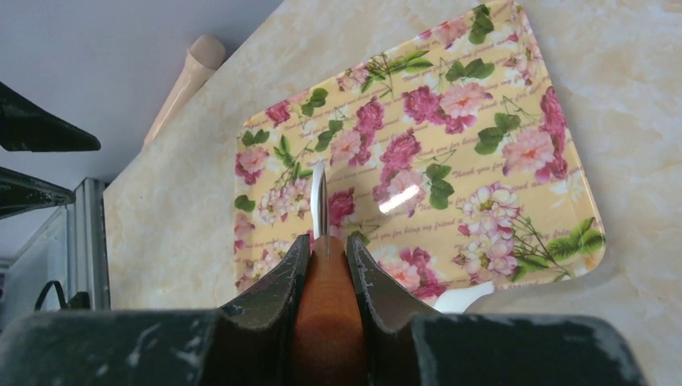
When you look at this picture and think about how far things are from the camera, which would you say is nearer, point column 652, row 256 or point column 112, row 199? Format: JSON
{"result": "point column 652, row 256"}
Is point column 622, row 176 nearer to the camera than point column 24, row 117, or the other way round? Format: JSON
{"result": "point column 622, row 176"}
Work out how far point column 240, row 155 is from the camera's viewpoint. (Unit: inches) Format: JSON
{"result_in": 15.1}
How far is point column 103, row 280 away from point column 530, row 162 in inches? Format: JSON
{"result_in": 22.4}
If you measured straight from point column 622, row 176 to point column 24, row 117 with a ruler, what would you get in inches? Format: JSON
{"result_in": 16.7}
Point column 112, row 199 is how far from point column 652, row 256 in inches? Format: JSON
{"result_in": 25.4}
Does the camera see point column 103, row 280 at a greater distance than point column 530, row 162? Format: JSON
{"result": true}
